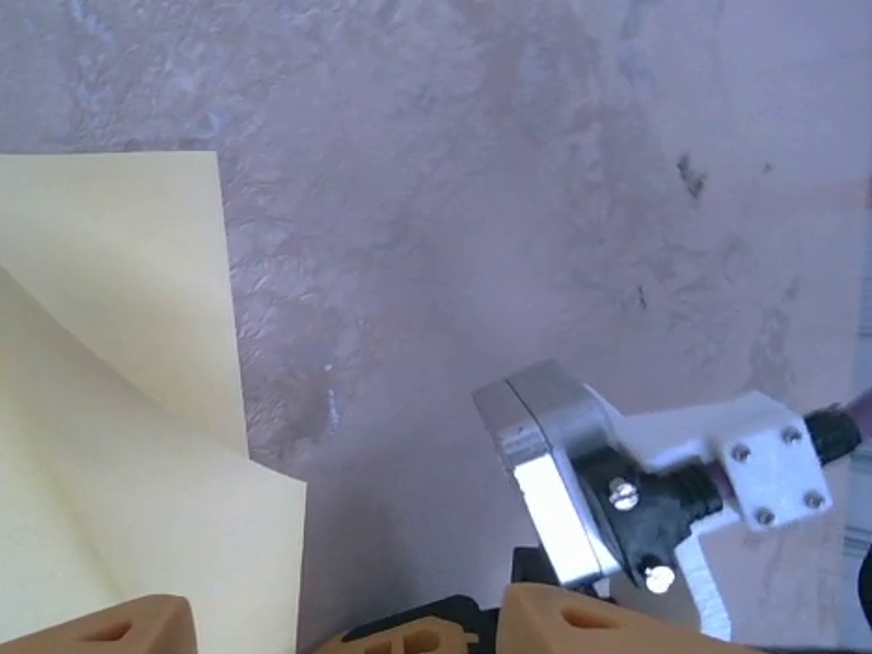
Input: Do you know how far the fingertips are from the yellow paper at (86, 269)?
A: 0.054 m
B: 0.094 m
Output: B
